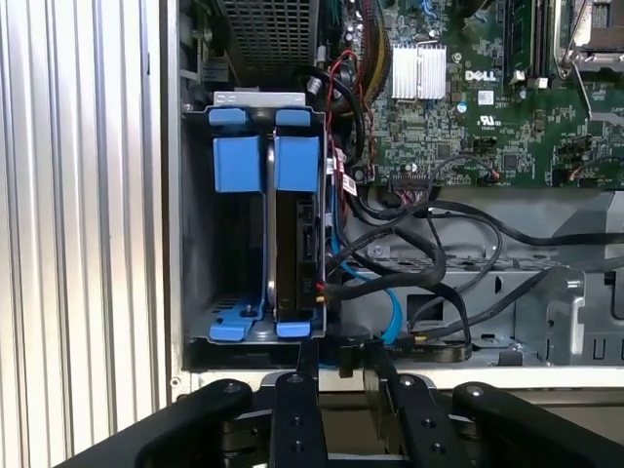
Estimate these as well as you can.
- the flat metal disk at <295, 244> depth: 19.5cm
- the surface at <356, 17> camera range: 31.5cm
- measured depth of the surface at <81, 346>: 34.1cm
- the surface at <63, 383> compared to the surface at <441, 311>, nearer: the surface at <441, 311>
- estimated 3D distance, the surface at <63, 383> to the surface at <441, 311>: 32.9cm
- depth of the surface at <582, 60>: 32.1cm
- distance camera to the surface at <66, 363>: 34.1cm
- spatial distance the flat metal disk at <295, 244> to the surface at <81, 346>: 26.3cm
